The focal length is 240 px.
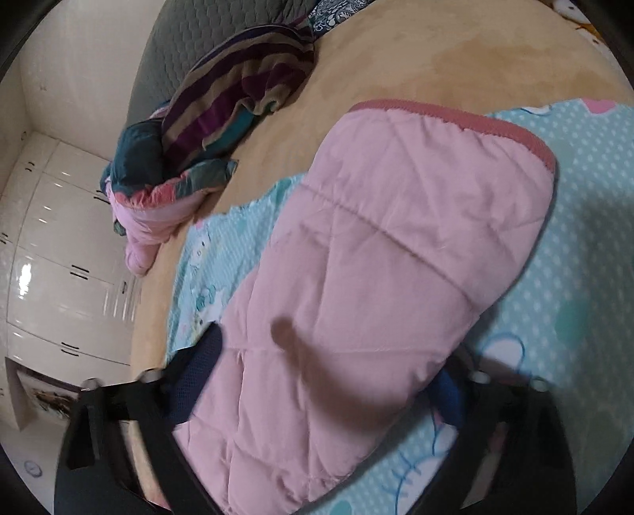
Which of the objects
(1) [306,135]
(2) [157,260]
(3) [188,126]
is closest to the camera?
(1) [306,135]

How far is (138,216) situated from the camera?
379 mm

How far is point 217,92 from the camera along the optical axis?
0.325 m

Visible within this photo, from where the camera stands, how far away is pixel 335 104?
8.26 inches

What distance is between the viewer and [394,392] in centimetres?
7.6

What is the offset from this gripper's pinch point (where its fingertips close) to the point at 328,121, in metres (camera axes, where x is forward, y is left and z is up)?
(0.078, -0.012, 0.171)

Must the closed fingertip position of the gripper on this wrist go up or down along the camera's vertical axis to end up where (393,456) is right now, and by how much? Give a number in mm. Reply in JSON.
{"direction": "down", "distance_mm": 54}

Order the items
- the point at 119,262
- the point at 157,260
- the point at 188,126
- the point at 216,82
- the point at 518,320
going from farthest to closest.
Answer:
the point at 119,262 → the point at 157,260 → the point at 188,126 → the point at 216,82 → the point at 518,320

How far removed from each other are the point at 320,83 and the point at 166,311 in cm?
55.0

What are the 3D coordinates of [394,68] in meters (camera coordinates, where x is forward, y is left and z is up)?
(0.162, -0.072, 0.175)

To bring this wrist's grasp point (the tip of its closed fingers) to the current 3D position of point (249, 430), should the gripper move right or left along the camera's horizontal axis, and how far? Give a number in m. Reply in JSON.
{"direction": "left", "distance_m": 0.042}

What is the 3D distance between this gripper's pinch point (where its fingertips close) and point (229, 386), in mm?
86

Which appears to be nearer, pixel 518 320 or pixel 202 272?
pixel 518 320

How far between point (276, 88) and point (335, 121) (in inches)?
6.91

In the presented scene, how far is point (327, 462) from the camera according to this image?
85 millimetres

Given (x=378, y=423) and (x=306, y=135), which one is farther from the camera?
(x=306, y=135)

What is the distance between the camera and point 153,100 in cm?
83.8

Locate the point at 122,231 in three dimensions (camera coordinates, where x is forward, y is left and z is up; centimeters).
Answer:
(100.6, 104.6, 15.6)

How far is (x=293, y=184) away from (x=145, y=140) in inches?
16.25

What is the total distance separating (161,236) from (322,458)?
75.9cm

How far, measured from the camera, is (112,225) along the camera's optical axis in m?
1.818

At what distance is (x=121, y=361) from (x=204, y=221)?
2.500 metres

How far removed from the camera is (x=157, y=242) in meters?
0.833

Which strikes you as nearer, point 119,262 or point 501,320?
point 501,320

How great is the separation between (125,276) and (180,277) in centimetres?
225.0

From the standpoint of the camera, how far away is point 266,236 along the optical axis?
213mm

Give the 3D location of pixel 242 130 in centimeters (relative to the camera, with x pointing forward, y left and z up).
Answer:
(38.6, 13.3, 23.7)
